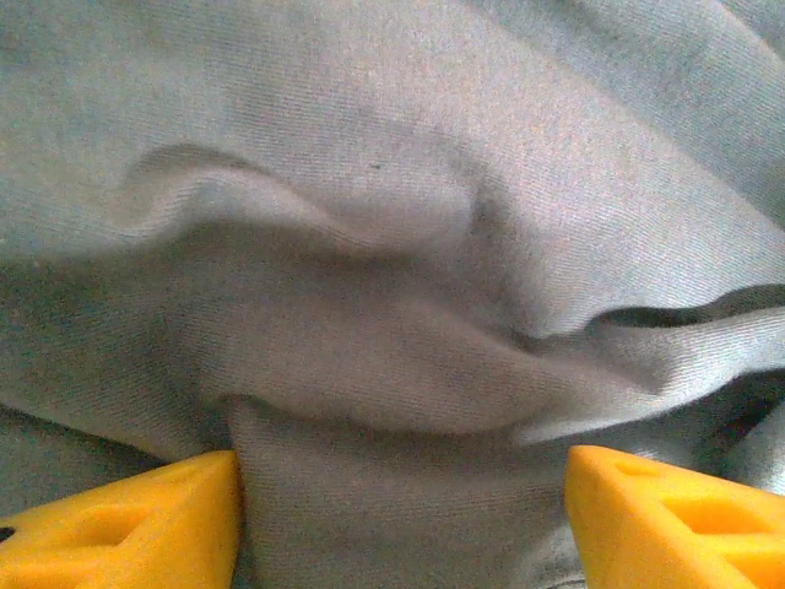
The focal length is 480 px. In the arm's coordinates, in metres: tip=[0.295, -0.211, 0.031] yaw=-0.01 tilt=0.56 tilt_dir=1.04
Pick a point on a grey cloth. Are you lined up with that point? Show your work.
Grey cloth: pixel (396, 250)
Going straight down, the gripper lands at: (404, 469)
Offset right in the image ≈ 0.001 m
Offset up in the image ≈ 0.043 m
Image right, in the arm's axes = (cos(yaw), sin(yaw)) = (cos(-0.01), sin(-0.01)) = (1.000, -0.010)
Image up, in the arm's axes = (-sin(yaw), cos(yaw)) = (0.010, 1.000)
Move = offset right * image right + offset up * image up = 0.001 * (1.000, -0.010) + 0.043 * (0.010, 1.000) = (0.001, 0.043) m
Goal = tip + move = (0.295, -0.211) + (0.001, 0.043) = (0.296, -0.168) m
Distance to move = sqrt(0.001^2 + 0.043^2) = 0.043 m
Lined up (within 0.02 m)? 0.043 >= 0.02, so no
